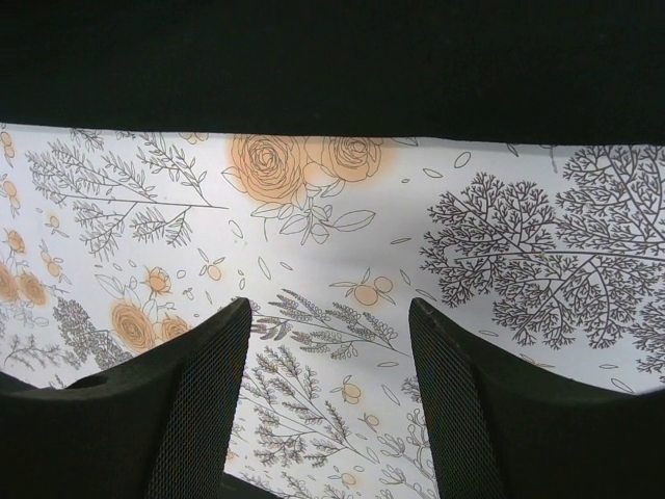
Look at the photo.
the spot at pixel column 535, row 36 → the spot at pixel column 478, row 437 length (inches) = 5
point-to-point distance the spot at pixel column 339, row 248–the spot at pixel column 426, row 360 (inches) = 3
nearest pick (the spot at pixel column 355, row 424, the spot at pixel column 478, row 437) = spot at pixel column 478, row 437
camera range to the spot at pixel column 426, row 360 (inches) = 5
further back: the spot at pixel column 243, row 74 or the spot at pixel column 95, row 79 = spot at pixel column 95, row 79
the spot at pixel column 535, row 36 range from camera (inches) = 5
